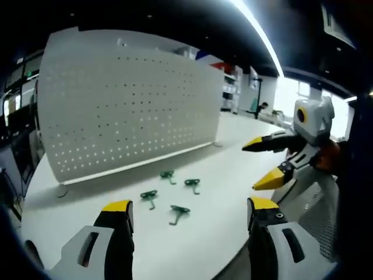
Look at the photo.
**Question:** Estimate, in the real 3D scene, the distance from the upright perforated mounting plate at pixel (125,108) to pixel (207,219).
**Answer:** The distance separating the upright perforated mounting plate at pixel (125,108) and pixel (207,219) is roughly 34.3 centimeters.

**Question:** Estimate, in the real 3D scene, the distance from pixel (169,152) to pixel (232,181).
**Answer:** The distance separating pixel (169,152) and pixel (232,181) is roughly 25.0 centimeters.

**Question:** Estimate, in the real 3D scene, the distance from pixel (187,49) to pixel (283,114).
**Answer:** The distance separating pixel (187,49) and pixel (283,114) is roughly 327.1 centimeters.

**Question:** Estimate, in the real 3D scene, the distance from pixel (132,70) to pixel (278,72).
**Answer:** The distance separating pixel (132,70) and pixel (278,72) is roughly 549.1 centimeters.

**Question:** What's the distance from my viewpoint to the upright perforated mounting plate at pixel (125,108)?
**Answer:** From where the picture was taken, the upright perforated mounting plate at pixel (125,108) is about 29.9 centimeters away.

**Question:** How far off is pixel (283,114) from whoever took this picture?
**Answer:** Pixel (283,114) has a depth from the camera of 292.0 centimeters.

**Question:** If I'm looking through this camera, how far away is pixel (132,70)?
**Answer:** Pixel (132,70) sits 26.8 centimeters from the camera.

